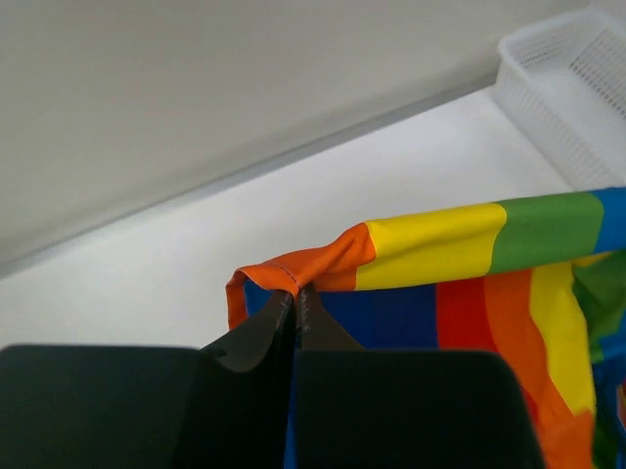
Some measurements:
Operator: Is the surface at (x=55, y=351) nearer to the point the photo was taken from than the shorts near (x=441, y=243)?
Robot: yes
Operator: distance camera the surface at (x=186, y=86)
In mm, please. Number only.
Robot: 434
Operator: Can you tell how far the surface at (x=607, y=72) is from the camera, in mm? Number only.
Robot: 730
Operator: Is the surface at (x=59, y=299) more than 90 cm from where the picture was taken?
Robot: no
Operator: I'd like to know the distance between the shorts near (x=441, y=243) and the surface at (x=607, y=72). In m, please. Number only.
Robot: 0.827
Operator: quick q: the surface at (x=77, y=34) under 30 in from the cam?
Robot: yes
